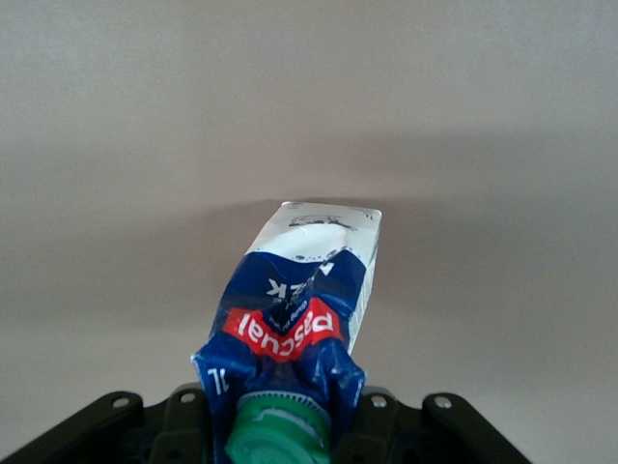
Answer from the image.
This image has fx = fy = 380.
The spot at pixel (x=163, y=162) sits 11.6 inches from the camera.
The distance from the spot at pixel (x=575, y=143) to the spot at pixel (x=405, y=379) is 10.4 inches.
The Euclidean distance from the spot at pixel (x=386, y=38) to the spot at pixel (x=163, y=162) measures 7.6 inches.
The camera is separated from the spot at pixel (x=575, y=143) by 11.7 inches.
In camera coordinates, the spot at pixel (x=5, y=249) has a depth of 12.3 inches.
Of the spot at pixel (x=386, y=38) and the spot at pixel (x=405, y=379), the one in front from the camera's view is the spot at pixel (x=386, y=38).
